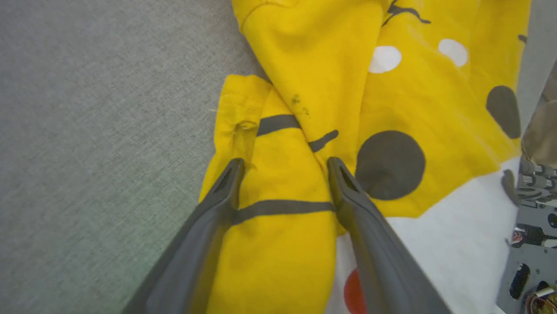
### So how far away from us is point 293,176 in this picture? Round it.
approximately 0.09 meters

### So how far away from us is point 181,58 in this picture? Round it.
approximately 0.11 meters

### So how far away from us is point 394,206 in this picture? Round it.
approximately 0.10 meters

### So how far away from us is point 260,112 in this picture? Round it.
approximately 0.11 meters

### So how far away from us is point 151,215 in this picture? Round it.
approximately 0.09 meters

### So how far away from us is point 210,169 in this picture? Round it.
approximately 0.10 meters

